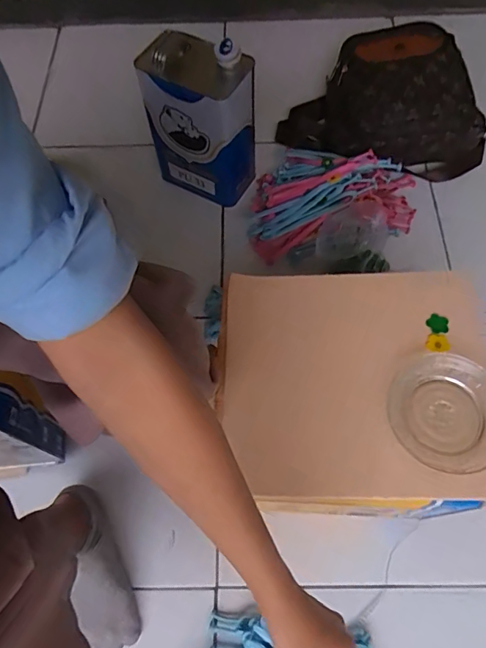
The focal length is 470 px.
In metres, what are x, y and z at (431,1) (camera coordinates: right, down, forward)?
(0.407, -0.696, 1.023)

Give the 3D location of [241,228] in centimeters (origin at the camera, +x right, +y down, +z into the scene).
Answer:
(-0.2, -17.2, 85.0)

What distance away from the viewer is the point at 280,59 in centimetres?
105.6

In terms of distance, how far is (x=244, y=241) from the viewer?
835 mm

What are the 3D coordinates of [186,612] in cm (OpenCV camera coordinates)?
(-7.2, 36.9, 60.5)

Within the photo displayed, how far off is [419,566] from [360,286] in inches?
15.42

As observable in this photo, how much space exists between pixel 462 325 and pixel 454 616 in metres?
0.378

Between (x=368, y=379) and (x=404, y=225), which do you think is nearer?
(x=368, y=379)

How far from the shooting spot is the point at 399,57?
81.7cm

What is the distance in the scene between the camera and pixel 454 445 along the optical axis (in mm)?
445

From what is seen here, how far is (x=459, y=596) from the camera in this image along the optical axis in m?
0.606

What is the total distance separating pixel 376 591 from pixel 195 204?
27.08 inches

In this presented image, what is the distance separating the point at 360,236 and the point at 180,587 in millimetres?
575

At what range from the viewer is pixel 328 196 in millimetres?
798

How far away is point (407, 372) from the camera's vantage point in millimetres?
479

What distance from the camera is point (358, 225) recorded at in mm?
796

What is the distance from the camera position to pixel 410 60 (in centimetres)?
80.5

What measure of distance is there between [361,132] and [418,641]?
0.773 m

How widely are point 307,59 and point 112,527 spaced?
3.205ft

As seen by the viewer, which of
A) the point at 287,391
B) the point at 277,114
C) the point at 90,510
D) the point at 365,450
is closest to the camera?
the point at 365,450

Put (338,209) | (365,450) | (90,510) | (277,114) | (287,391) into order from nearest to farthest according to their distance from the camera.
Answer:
(365,450) < (287,391) < (90,510) < (338,209) < (277,114)

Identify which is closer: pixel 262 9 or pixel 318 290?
pixel 318 290

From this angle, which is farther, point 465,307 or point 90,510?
point 90,510
